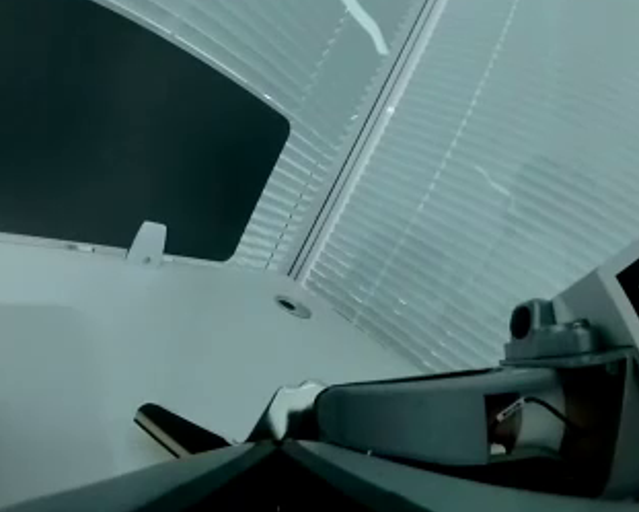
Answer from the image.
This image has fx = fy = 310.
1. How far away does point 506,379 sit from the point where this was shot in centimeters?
Approx. 9.8 cm.
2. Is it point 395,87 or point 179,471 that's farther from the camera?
Point 395,87.
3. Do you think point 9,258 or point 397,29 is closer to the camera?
Point 9,258.
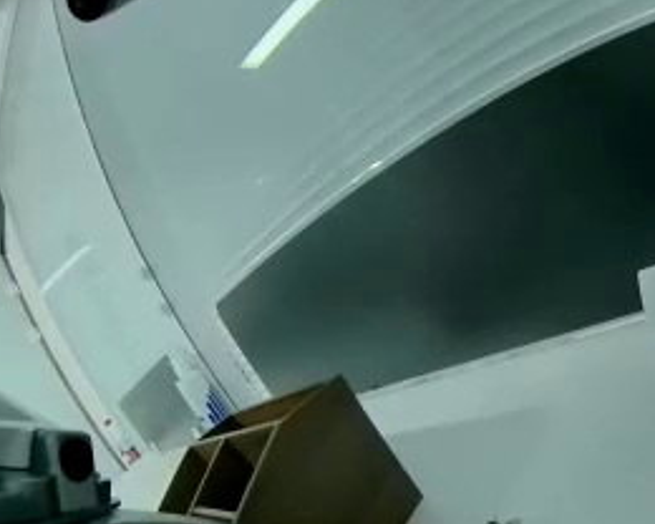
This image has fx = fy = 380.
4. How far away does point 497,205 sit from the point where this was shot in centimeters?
Approx. 36.1 cm.
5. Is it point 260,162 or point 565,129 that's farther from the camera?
Point 260,162.
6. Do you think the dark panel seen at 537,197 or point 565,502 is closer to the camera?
Point 565,502.
